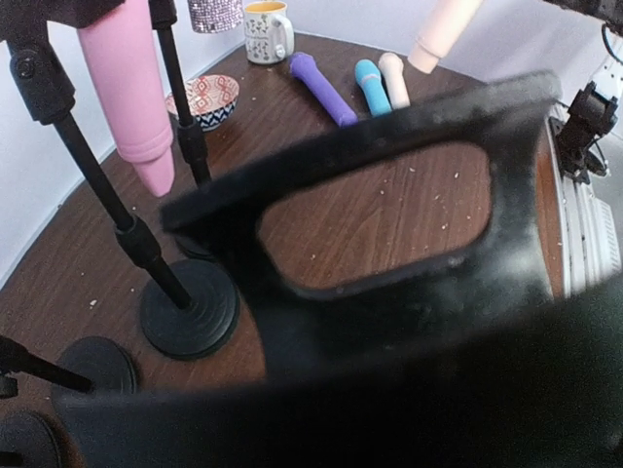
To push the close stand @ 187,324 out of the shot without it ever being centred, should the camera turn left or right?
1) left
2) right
2)
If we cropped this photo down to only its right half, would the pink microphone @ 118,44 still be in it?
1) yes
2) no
2)
